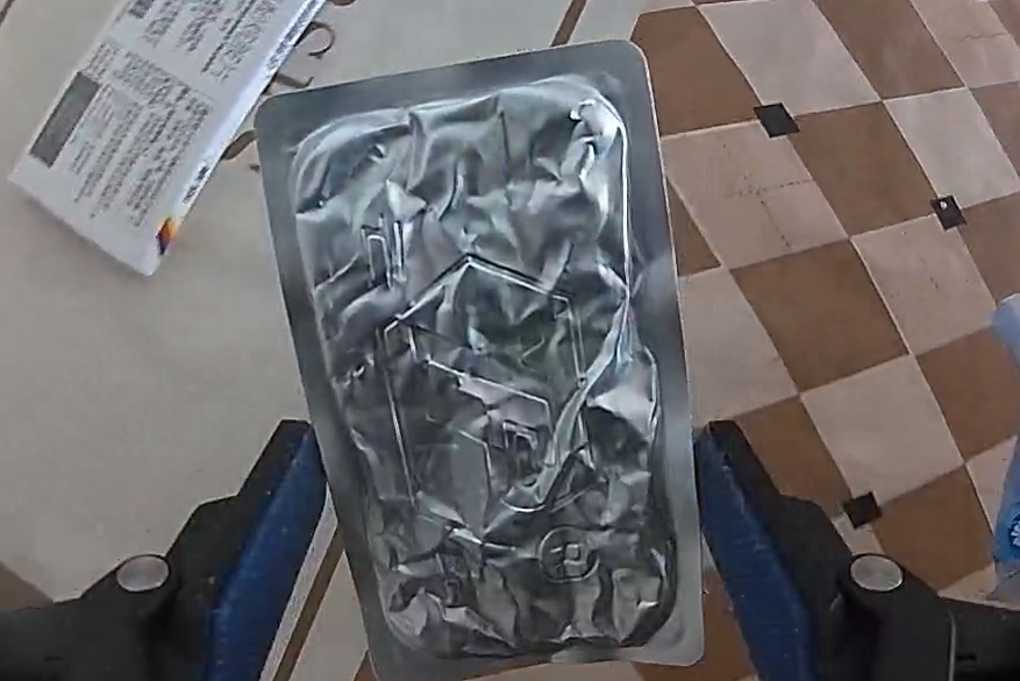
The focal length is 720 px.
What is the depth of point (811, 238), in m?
0.255
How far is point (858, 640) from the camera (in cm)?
6.8
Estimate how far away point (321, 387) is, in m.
0.114
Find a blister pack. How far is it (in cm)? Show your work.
Location: (490, 362)
Edges: (305, 397), (683, 347)
Size in the image = √((683 - 305)² + (397 - 347)²) = 381 px
Physical size ≈ 6.4 cm
Distance = focal length × physical size / size in the image = 720 × 6.4 / 381 = 12.1 cm
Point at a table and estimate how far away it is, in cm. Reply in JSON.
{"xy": [906, 154], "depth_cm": 26.4}
